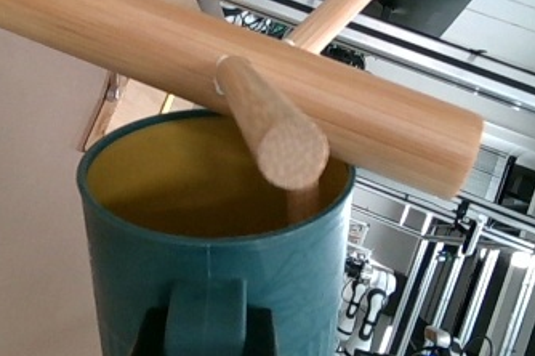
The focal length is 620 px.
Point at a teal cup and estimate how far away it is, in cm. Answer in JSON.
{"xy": [143, 182], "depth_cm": 19.2}
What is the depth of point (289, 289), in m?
0.146
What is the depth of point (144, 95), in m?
0.763
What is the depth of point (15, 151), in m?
0.542
